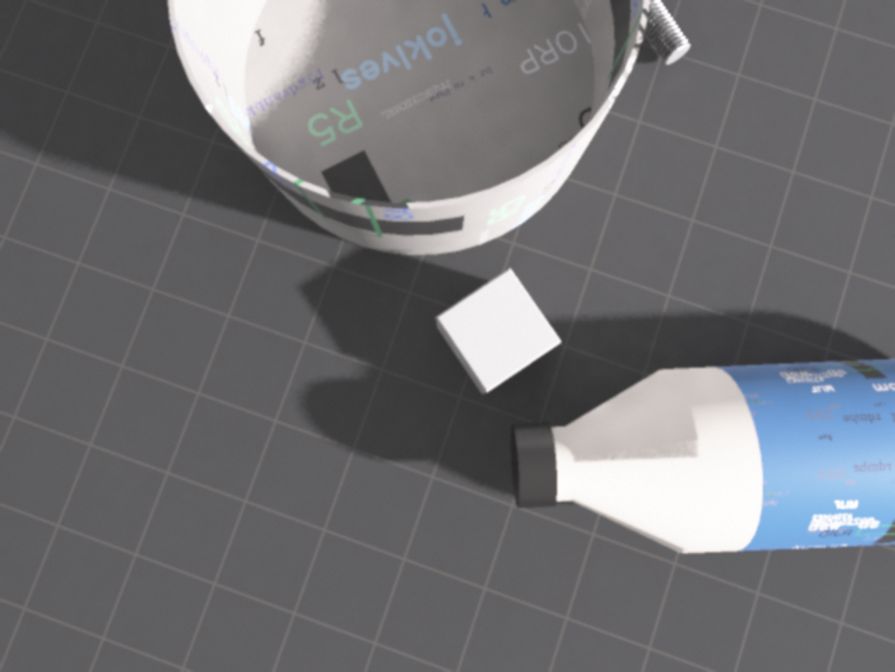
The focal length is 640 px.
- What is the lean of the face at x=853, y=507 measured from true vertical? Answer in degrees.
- approximately 62 degrees
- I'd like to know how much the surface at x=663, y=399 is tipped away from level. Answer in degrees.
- approximately 54 degrees
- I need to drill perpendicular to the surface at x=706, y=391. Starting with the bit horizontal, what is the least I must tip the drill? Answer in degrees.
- approximately 43 degrees
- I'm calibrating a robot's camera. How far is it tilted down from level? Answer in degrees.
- approximately 84 degrees
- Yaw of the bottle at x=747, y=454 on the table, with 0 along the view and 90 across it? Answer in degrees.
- approximately 88 degrees
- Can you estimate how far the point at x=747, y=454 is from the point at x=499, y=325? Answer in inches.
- approximately 3.6 inches
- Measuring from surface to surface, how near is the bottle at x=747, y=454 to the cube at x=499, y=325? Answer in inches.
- approximately 0.6 inches
